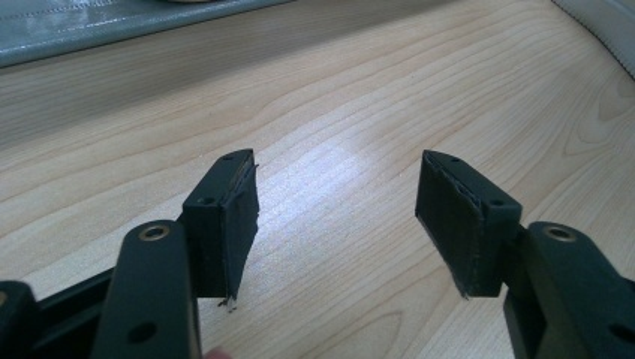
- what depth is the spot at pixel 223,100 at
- That's 17.7 cm.
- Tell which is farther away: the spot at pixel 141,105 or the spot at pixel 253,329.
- It would be the spot at pixel 141,105.
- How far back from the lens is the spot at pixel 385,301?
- 14.7 cm from the camera.
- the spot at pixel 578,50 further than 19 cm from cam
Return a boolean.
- True
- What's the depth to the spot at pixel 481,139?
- Looks like 21.6 cm.
